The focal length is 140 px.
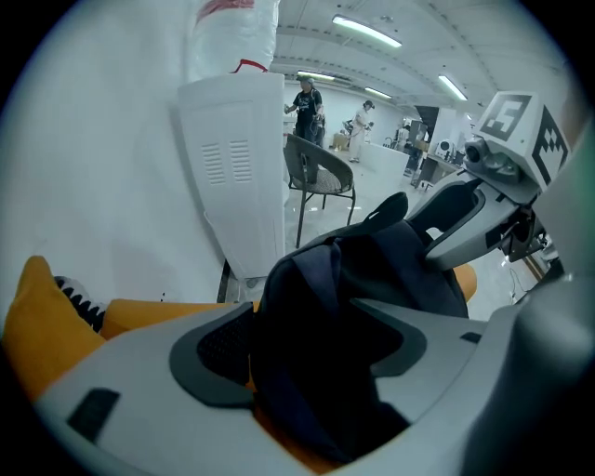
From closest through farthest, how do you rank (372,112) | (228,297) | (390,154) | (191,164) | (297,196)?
(191,164)
(228,297)
(297,196)
(390,154)
(372,112)

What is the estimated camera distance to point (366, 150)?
3172 millimetres

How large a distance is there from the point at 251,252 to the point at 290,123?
126.7 cm

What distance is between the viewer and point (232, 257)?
0.60m

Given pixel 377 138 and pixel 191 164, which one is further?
pixel 377 138

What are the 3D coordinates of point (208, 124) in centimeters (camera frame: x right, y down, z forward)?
(-23.4, -28.6, 26.9)

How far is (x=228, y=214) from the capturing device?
45.9 centimetres

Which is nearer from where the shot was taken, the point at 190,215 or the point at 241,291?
the point at 190,215

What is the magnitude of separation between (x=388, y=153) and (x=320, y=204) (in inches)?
101.34

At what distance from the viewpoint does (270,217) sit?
1.652ft

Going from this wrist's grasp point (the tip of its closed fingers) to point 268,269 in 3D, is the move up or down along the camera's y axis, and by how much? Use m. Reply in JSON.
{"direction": "down", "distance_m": 0.128}

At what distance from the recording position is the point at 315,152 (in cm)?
59.1

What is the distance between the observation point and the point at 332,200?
152.4 cm

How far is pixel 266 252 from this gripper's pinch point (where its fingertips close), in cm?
53.7

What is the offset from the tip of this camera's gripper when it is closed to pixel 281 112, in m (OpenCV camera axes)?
(-0.055, -0.367, 0.184)

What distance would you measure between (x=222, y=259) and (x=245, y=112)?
64.5 cm

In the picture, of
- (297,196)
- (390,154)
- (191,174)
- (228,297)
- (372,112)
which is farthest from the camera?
(372,112)

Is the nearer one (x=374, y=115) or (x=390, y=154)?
(x=390, y=154)

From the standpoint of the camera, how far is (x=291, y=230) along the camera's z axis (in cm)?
109.9

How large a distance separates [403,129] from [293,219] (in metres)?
5.29

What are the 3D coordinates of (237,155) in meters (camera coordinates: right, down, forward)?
(-0.173, -0.221, 0.345)

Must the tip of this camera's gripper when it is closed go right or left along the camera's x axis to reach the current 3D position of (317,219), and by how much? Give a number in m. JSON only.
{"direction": "right", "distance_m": 0.150}

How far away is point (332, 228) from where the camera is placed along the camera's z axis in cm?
116.0

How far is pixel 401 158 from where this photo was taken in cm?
266.6

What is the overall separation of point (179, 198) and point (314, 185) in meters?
0.70

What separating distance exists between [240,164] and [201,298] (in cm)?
47.6

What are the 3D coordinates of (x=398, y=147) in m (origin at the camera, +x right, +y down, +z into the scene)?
(3.346, -2.958, 3.727)
